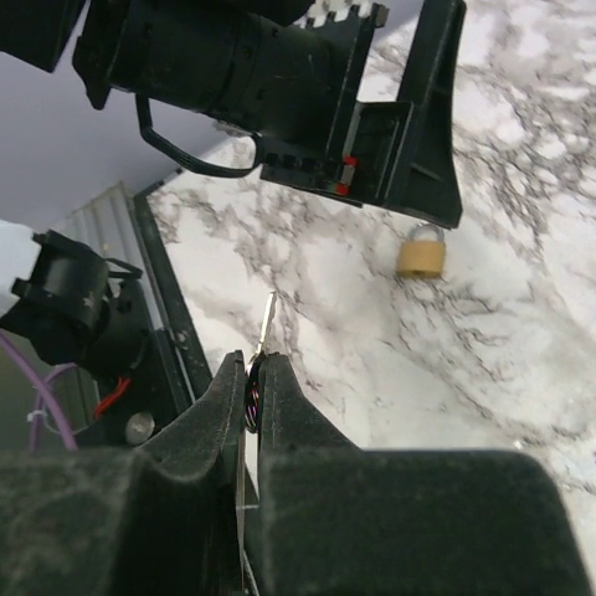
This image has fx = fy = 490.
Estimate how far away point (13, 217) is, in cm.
65.2
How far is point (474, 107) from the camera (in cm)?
48.3
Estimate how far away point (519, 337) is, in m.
0.347
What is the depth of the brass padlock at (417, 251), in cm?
39.2
